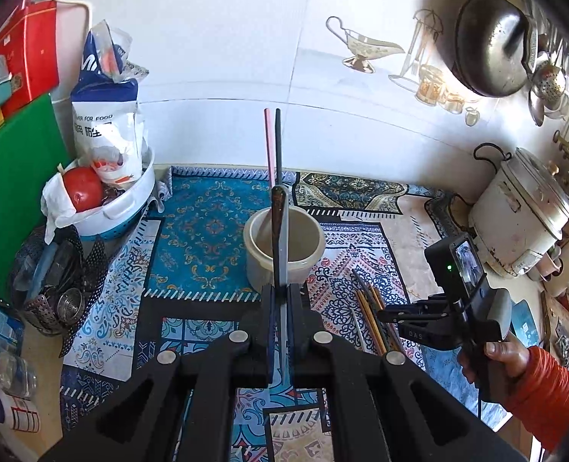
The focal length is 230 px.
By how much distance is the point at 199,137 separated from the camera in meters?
0.364

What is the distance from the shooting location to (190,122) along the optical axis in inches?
13.38

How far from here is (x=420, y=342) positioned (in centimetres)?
20.1

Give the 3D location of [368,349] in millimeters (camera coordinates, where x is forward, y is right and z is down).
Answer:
(276, 115, 162)

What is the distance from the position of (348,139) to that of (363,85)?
108 mm

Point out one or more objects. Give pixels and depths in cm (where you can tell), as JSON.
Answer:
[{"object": "green board", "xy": [12, 193]}, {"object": "black chopstick", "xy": [278, 146]}, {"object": "white cup", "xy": [262, 270], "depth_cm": 25.3}, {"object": "grey chopstick", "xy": [281, 231], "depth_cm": 11.2}, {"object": "white basin", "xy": [126, 201], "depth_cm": 25.5}, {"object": "rice cooker", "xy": [521, 220]}]

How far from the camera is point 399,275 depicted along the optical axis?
0.364 meters

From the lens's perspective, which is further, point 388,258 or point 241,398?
point 388,258

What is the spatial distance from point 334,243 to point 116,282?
0.357 metres

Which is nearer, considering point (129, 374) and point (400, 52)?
point (129, 374)

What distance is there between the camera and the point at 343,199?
466 millimetres

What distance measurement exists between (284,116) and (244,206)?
0.171 metres

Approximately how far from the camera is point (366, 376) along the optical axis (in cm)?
6.1

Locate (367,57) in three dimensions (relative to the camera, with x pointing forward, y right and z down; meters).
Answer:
(0.270, 0.128, -0.268)

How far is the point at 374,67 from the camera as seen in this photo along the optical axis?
28.3cm

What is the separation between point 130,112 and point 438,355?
1.832ft

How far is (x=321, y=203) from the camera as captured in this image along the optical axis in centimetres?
44.8

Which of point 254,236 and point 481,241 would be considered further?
point 481,241
